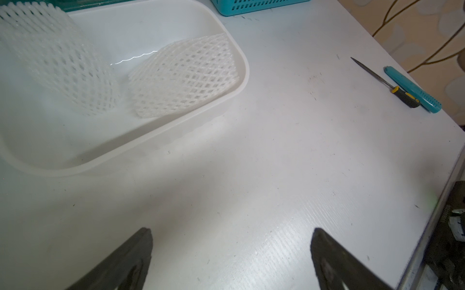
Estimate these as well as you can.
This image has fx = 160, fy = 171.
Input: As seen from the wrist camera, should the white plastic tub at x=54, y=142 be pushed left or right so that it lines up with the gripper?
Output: Right.
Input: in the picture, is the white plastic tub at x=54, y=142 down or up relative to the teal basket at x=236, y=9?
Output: Down.
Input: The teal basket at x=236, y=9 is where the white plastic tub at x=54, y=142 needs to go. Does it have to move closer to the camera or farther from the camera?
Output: Farther.
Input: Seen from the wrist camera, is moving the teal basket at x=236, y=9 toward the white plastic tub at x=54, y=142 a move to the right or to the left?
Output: Left.
